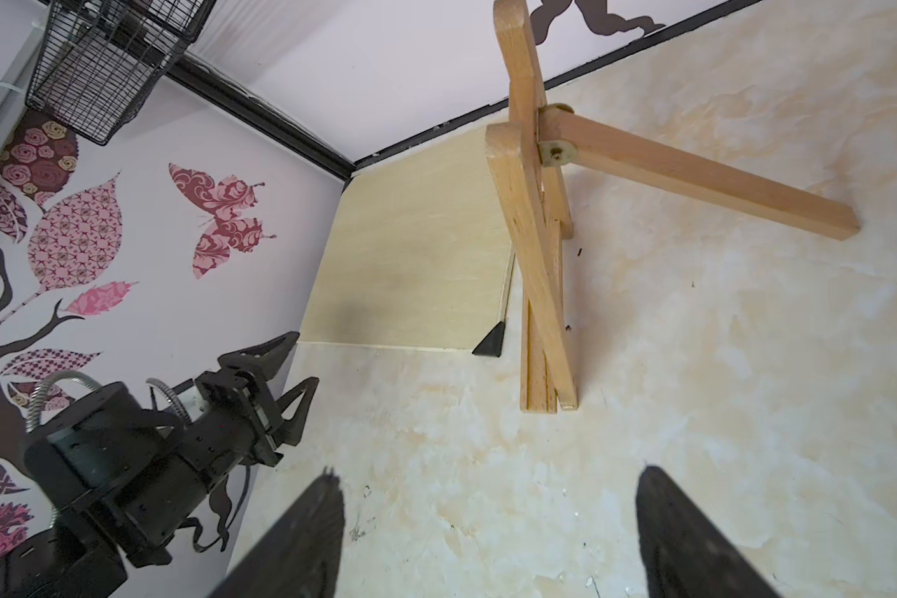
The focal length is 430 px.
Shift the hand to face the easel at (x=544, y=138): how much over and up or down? right: 2.5 cm, up: 4.2 cm
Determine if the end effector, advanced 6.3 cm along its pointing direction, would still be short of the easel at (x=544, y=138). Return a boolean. true
